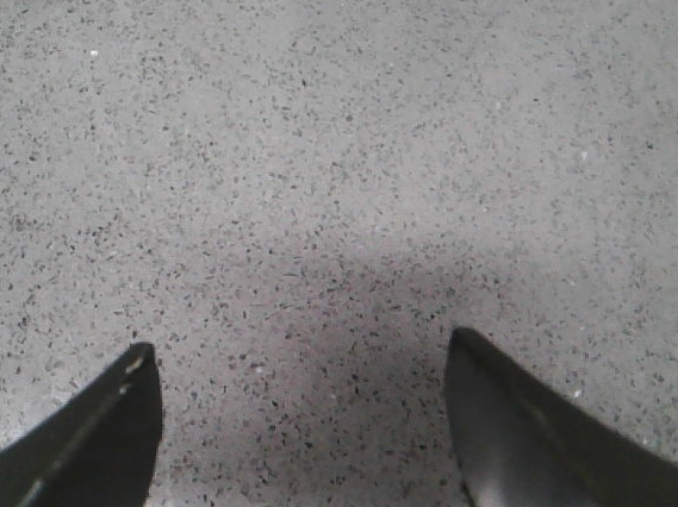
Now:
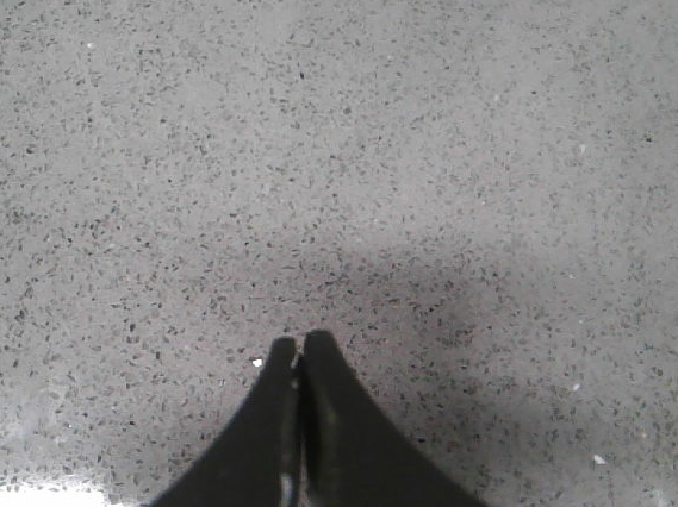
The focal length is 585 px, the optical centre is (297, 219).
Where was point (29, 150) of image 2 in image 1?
[32, 158]
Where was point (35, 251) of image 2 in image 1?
[37, 258]
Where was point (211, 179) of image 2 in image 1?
[213, 186]
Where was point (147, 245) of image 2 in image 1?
[149, 252]
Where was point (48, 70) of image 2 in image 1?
[51, 78]
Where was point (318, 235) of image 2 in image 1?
[320, 241]
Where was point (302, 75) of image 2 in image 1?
[304, 83]
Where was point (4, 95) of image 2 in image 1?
[7, 103]
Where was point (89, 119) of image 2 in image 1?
[92, 127]
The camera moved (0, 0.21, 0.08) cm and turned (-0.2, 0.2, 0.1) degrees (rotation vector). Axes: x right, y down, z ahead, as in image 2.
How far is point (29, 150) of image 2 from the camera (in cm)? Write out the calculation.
Match in image 1: (32, 158)
Lens distortion: small
With the camera's turn undone = (32, 158) rotated by (0.2, -0.2, -0.1) degrees = (29, 156)
Shift in y = 156 - 150 = 6 px, too small to triangulate
Depth by eye ≈ 24.5 cm
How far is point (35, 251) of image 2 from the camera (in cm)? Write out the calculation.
Match in image 1: (37, 258)
Lens distortion: small
With the camera's turn undone = (37, 258) rotated by (0.2, -0.2, -0.1) degrees = (35, 256)
Shift in y = 256 - 251 = 5 px, too small to triangulate
Depth by eye ≈ 23.2 cm
